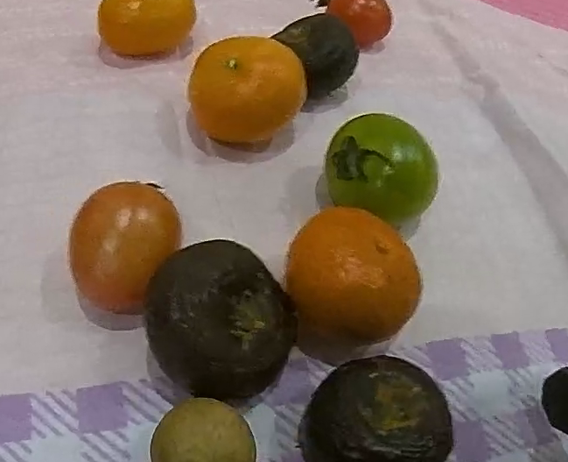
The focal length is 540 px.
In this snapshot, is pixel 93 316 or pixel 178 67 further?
pixel 178 67

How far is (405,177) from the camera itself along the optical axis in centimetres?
16.1

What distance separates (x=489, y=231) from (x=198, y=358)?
128mm

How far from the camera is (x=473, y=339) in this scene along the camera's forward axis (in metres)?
0.163

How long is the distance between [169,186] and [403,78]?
0.420 feet

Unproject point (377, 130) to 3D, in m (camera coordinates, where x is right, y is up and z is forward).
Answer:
(0.029, 0.032, 0.165)

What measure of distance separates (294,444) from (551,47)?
0.314 m

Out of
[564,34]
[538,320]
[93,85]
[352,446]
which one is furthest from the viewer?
[564,34]

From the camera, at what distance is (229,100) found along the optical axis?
0.565ft

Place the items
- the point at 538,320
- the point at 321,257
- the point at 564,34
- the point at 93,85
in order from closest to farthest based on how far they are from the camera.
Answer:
the point at 321,257, the point at 538,320, the point at 93,85, the point at 564,34

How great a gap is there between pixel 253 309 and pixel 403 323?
4.1 centimetres

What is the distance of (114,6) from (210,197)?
0.095 meters

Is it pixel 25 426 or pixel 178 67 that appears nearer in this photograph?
pixel 25 426

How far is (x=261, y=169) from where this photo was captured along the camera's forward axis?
7.39 inches

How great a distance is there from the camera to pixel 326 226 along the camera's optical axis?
140mm

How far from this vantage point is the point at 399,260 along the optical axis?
0.139 meters

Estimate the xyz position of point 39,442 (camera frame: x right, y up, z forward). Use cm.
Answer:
(-6.1, -5.0, 11.7)

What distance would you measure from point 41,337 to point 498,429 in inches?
5.35

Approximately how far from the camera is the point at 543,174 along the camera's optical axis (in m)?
0.214

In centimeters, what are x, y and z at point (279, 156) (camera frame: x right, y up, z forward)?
(-0.1, 2.7, 19.4)

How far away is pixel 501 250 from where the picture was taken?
0.189 m

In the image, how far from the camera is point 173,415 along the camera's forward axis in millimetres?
112
